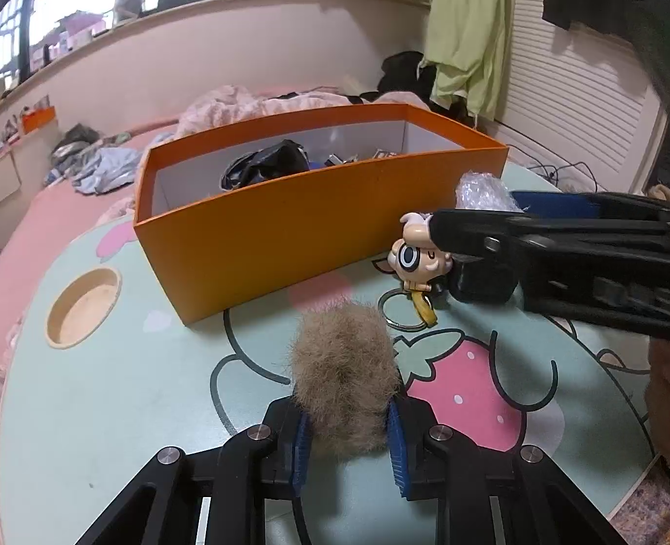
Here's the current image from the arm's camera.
Q1. For this image, determine the depth of the brown fur ball. In centimeters, please. Answer in JSON.
A1. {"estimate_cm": 9.5}

Q2. Point to an orange box, then give the depth in centimeters. Answer in JSON.
A2. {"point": [302, 230], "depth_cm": 14.6}

